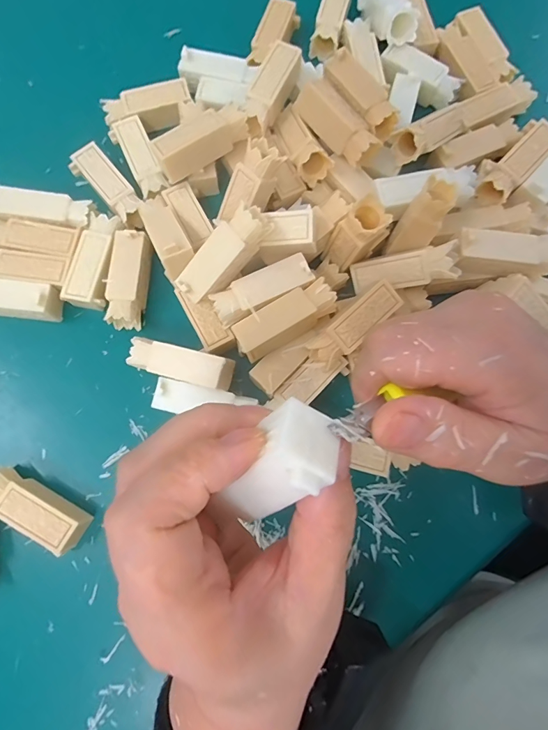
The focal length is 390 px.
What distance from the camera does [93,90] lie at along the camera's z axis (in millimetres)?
301

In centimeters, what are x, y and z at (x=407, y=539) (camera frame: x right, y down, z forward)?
(8.1, 10.6, 23.3)

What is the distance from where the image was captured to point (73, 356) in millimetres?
260

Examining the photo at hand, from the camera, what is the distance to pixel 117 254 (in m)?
0.251

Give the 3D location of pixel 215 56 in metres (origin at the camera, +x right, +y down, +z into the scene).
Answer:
(-0.042, -0.221, 0.280)

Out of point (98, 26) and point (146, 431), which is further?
point (98, 26)

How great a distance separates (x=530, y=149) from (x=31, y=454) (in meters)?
0.368

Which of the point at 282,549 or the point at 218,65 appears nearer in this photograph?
the point at 282,549

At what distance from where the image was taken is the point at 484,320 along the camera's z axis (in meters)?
0.132

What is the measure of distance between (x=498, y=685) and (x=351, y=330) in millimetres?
186

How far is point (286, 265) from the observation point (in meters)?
0.226

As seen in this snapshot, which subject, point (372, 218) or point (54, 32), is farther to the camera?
point (54, 32)

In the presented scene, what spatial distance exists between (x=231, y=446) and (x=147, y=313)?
0.611 feet

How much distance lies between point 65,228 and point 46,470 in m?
0.155

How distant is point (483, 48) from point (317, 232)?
0.651 ft

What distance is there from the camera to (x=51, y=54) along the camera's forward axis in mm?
307

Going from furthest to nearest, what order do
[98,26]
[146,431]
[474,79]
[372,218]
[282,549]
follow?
[98,26] → [474,79] → [146,431] → [372,218] → [282,549]

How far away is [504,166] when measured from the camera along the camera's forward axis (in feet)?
0.789

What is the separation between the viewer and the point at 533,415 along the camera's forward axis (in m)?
0.123

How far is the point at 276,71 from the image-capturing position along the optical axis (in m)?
0.253

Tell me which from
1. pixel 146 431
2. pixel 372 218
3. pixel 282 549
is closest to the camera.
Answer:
pixel 282 549

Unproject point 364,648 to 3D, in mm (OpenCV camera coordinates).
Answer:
(44, 139, 188)

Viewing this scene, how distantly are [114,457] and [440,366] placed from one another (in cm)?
20.1
